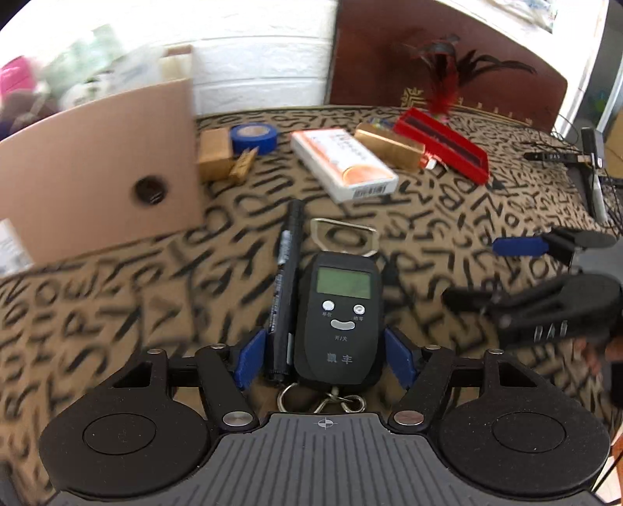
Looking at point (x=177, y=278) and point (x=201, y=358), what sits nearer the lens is point (x=201, y=358).
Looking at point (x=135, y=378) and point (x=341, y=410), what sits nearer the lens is point (x=135, y=378).
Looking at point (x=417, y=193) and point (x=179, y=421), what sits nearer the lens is point (x=179, y=421).
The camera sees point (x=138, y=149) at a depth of 0.146 meters.
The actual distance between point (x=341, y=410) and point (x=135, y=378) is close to 0.101 meters.
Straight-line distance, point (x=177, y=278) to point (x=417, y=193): 0.240 meters.
